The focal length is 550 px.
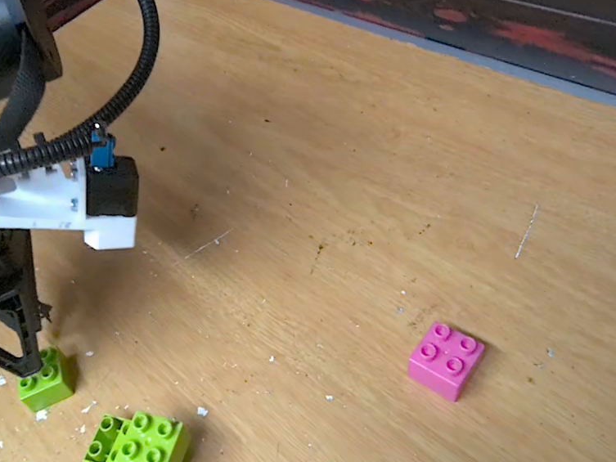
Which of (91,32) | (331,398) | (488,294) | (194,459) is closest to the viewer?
(194,459)

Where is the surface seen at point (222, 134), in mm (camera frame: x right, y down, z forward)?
(-85, -83, 533)

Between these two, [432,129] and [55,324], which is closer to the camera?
[55,324]

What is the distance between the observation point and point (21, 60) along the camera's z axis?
0.797 ft

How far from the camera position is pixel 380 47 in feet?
1.965

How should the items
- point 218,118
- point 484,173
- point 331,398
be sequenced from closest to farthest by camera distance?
point 331,398 → point 484,173 → point 218,118

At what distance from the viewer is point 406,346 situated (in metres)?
0.365

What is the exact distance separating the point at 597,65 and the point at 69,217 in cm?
44.5

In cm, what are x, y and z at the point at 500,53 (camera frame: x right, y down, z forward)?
(16.9, -14.7, 57.4)

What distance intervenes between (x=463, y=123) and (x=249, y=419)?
0.988ft

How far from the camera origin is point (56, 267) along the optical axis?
17.24 inches

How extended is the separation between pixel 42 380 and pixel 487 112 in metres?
0.411

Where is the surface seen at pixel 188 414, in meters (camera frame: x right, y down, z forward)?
(-0.078, 0.112, 0.340)

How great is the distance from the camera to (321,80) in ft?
1.871

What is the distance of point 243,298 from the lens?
401 mm

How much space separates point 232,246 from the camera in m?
0.435

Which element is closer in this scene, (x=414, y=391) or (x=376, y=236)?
(x=414, y=391)

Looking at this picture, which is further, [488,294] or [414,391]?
[488,294]

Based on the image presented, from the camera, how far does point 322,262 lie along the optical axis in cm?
41.7

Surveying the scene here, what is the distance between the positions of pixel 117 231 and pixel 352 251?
7.07 inches

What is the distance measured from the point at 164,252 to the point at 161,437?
0.582 ft

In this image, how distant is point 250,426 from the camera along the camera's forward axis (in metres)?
0.333

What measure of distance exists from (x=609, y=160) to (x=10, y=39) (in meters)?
0.416
